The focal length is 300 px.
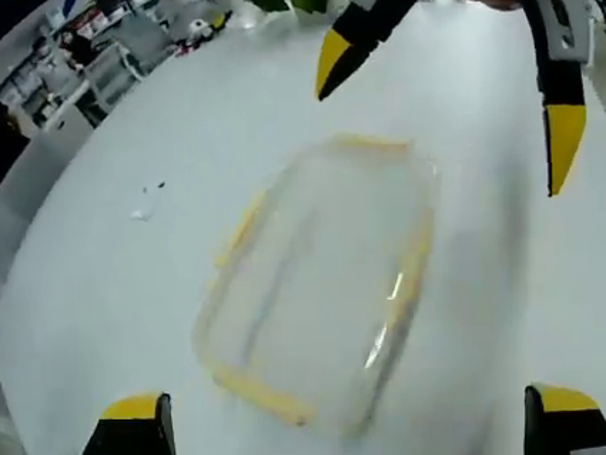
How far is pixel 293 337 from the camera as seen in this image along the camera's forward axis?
21.9cm

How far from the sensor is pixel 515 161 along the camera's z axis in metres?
0.245

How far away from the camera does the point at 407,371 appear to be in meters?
0.179

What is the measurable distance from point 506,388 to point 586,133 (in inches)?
12.88

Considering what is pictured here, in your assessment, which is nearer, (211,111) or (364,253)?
(364,253)

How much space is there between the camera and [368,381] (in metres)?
0.183

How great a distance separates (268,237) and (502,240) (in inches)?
8.10

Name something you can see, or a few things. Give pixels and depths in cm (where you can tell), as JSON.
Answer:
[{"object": "clear plastic container", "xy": [318, 275]}, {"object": "white table", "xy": [99, 297], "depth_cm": 32.0}]

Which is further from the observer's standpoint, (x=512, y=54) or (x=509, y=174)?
(x=512, y=54)

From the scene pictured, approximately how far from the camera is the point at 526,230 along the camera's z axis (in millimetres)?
204

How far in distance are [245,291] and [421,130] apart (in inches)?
9.60

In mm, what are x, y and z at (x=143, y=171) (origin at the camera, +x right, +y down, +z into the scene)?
(-262, -94, 439)

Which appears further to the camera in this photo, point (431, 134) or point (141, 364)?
point (431, 134)

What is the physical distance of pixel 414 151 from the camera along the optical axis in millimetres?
286

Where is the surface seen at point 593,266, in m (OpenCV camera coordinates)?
(0.241, 0.026, 0.164)

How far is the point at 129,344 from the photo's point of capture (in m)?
0.266

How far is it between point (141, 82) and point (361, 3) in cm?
96.5

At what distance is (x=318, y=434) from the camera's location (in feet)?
0.564
